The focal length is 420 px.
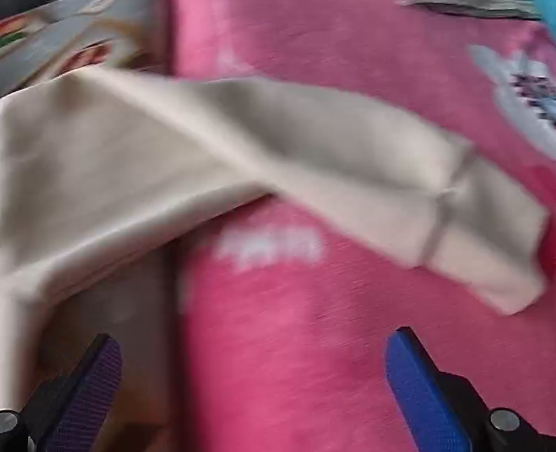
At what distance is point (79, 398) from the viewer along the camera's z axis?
0.078 meters

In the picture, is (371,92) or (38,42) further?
(38,42)

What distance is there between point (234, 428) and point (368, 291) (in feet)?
0.312

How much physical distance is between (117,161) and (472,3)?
1.806 ft

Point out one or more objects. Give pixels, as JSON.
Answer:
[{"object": "pink flowered blanket", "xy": [391, 394]}]

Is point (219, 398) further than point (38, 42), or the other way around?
point (38, 42)

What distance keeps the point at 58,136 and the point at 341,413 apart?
254mm

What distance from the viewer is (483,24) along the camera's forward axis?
0.494 metres

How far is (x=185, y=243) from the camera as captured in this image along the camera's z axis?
23.8 centimetres

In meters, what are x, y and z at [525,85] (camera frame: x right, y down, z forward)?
(0.288, -0.161, 0.404)

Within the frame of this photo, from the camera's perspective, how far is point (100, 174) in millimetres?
248

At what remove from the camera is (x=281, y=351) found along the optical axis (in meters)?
0.191

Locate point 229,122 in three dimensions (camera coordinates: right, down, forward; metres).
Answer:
(-0.029, -0.062, 0.245)

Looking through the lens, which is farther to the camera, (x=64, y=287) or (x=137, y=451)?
(x=64, y=287)

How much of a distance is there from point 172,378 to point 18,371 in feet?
0.269

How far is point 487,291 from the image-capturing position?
0.211 meters

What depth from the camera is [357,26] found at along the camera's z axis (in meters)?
0.389

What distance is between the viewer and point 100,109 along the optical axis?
0.282m
